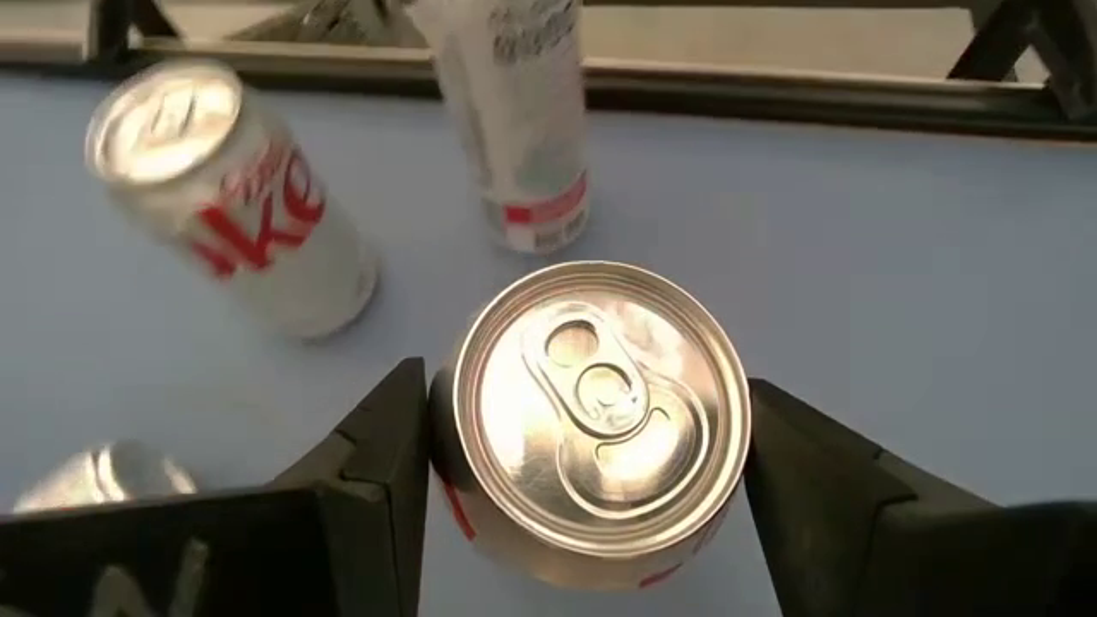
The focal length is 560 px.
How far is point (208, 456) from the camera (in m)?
0.271
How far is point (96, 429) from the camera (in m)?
0.285
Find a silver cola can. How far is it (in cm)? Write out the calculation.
Pixel: (592, 401)
Edge pixels: (590, 263), (590, 587)
Apparent span = 587 - 263 = 324 px
Real span ≈ 5.5 cm
Depth = focal length * real span / apparent span = 560 * 5.5 / 324 = 9.5 cm
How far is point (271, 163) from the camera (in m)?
0.202
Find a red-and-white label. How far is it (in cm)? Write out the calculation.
Pixel: (264, 213)
Edge pixels: (199, 257), (311, 174)
Apparent span = sqrt((311 - 199)^2 + (257 - 174)^2) = 139 px
Real span ≈ 5.2 cm
Depth = focal length * real span / apparent span = 560 * 5.2 / 139 = 20.9 cm
